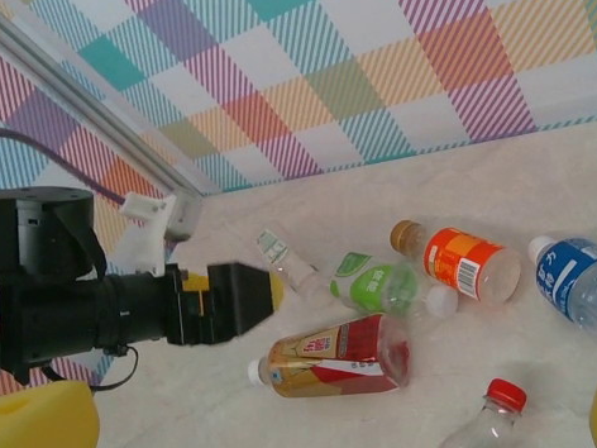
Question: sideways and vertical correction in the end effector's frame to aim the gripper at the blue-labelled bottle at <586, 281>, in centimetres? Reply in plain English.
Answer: Aligning the claw with the blue-labelled bottle at <586, 281> in the tool frame takes 20.2 cm right and 15.2 cm down.

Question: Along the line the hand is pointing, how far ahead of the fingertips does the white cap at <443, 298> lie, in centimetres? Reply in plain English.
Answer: Counting only the direction the gripper points, the white cap at <443, 298> is ahead of the jaw tips by 33.6 cm.

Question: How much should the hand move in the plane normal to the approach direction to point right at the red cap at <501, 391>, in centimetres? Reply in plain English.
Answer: The alignment correction needed for the red cap at <501, 391> in the tool frame is 13.2 cm right and 23.0 cm down.

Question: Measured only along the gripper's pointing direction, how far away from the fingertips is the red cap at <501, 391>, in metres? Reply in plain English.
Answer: Projected onto the approach axis, the distance from the fingertips to the red cap at <501, 391> comes to 0.228 m.

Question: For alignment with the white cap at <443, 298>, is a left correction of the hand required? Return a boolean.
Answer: false

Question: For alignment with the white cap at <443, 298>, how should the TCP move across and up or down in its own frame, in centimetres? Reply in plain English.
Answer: The alignment correction needed for the white cap at <443, 298> in the gripper frame is 10.4 cm right and 21.5 cm down.

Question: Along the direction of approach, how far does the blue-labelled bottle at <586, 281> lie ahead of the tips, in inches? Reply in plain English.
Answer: Moving straight along its axis, the tool tip reaches the level of the blue-labelled bottle at <586, 281> after 10.6 in.

